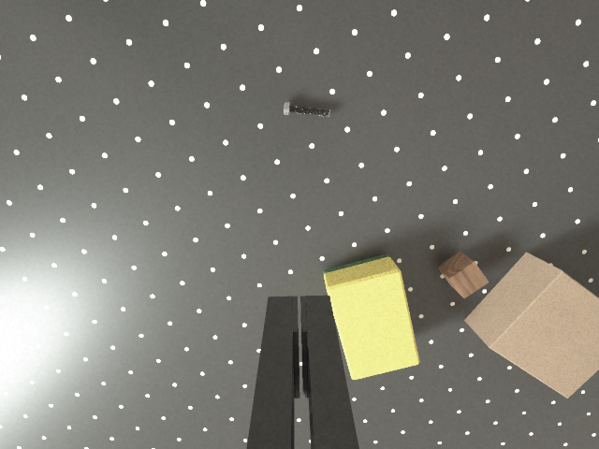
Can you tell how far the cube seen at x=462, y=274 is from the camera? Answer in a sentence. Looking through the camera, the cube seen at x=462, y=274 is about 27.7 centimetres away.
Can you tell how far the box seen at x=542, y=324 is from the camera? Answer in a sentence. Looking through the camera, the box seen at x=542, y=324 is about 27.0 centimetres away.
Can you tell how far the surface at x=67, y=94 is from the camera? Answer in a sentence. Looking through the camera, the surface at x=67, y=94 is about 25.5 centimetres away.
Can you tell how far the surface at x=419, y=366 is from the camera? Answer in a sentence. Looking through the camera, the surface at x=419, y=366 is about 33.0 centimetres away.
